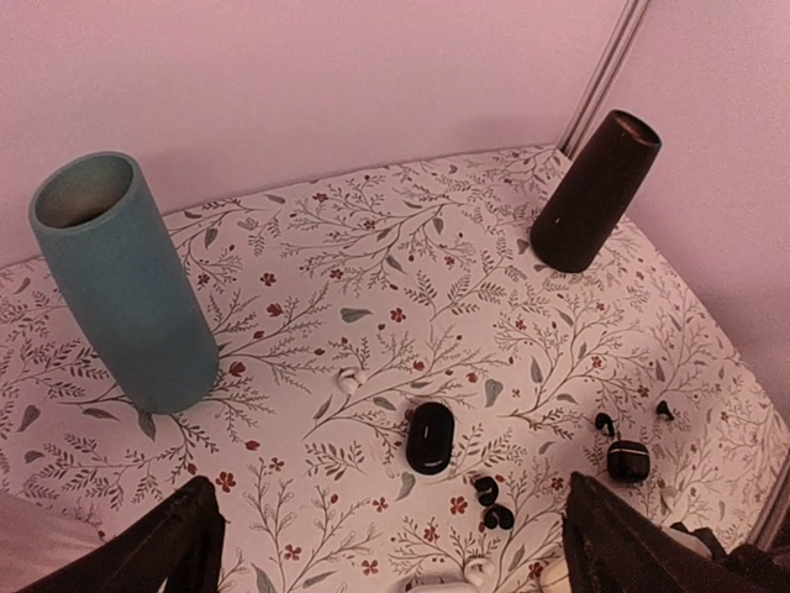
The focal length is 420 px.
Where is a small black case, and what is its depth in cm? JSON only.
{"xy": [428, 444], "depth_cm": 33.8}
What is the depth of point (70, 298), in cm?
19.9
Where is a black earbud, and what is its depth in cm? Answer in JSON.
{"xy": [498, 515], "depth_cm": 32.4}
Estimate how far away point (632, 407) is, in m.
0.42
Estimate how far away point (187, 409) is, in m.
0.33
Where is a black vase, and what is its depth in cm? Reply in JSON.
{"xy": [577, 221], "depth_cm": 46.9}
